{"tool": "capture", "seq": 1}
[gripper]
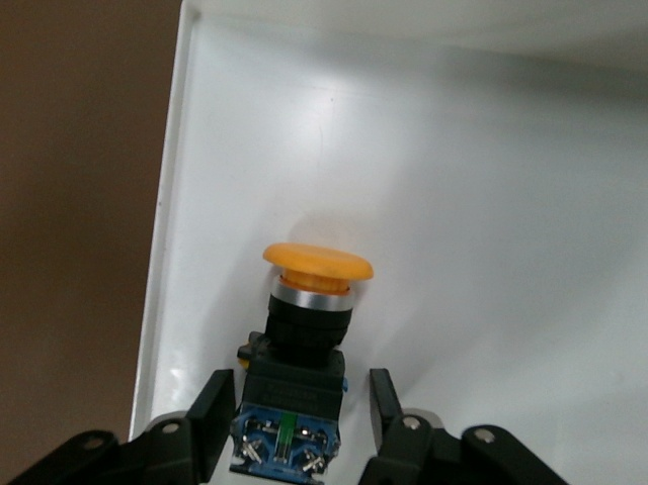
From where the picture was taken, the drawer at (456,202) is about 16.3 cm away.
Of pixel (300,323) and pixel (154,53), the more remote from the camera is pixel (154,53).
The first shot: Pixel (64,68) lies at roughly 16.9 cm from the camera.
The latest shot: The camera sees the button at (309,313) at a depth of 14.1 cm.
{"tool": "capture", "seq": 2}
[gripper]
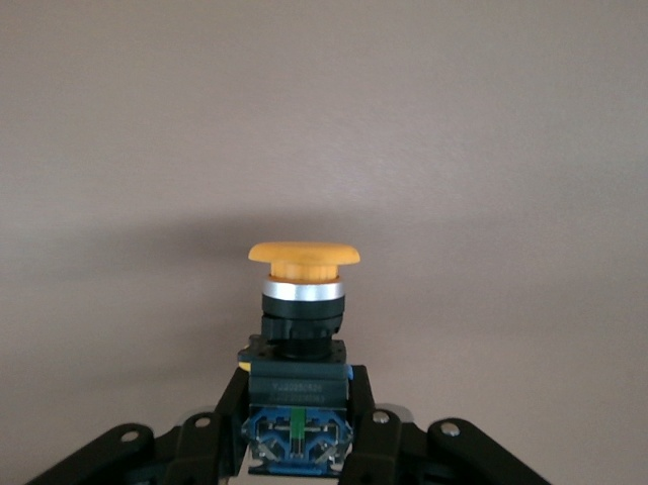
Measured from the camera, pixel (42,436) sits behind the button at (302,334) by 11.0 cm.
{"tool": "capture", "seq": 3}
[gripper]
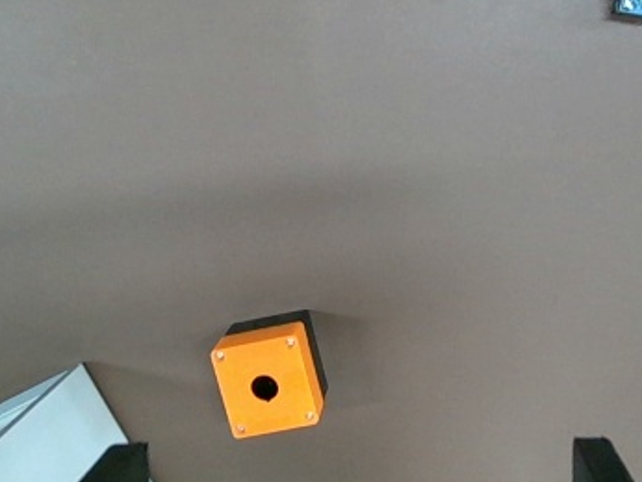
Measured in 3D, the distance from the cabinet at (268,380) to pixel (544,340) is 23.8 cm.
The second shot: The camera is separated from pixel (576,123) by 24.7 cm.
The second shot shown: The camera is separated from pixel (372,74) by 23.8 cm.
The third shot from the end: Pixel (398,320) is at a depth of 16.7 cm.
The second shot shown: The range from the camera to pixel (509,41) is 24.0 cm.
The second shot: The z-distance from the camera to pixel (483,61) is 24.0 cm.
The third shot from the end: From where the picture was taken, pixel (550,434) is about 16.9 cm away.
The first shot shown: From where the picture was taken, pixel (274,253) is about 14.6 cm away.
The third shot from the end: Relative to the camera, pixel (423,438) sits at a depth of 10.7 cm.
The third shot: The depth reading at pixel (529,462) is 64.4 cm.
